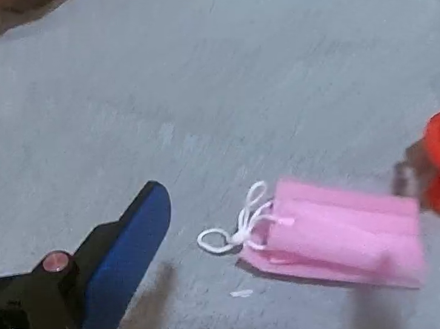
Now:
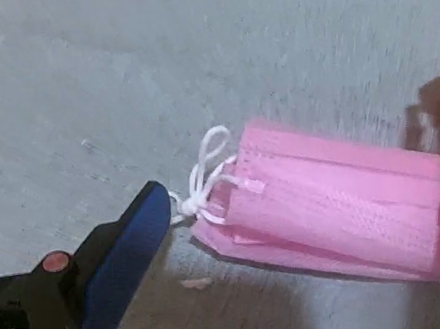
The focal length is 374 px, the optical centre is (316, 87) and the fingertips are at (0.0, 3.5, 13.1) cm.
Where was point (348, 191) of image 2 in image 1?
[353, 225]
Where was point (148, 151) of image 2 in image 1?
[195, 204]
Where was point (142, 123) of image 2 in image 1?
[186, 181]
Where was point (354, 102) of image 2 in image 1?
[355, 161]
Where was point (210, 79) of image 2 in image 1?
[240, 144]
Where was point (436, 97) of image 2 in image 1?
[418, 155]
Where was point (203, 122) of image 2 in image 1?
[238, 180]
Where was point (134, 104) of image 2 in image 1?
[177, 165]
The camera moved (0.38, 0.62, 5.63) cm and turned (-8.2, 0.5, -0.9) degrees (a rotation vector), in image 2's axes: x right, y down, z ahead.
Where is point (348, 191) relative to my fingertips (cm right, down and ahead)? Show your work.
Match in image 1: (353, 225)
Lens distortion: too large to triangulate
Depth by eye ≈ 11.4 cm
Right of the camera = (x - centre x) × depth / focal length = (348 - 316) × 11.4 / 374 = 1.0 cm
Down from the camera = (y - centre y) × depth / focal length = (191 - 87) × 11.4 / 374 = 3.2 cm
From the fingertips = (right, down, depth) - fingertips = (1.0, 3.2, 11.4) - (0.0, 3.5, 13.1) = (1.0, -0.3, -1.7) cm
If I closed now, would that point be between the fingertips? yes
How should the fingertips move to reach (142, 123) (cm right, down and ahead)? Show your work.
Match in image 1: (186, 181)
Lens distortion: too large to triangulate
Depth by eye ≈ 16.7 cm
Right of the camera ≈ -8.4 cm
Down from the camera ≈ 1.8 cm
From the fingertips = (right, down, depth) - fingertips = (-8.4, 1.8, 16.7) - (0.0, 3.5, 13.1) = (-8.4, -1.7, 3.6) cm
If I closed now, would that point be between the fingertips? no
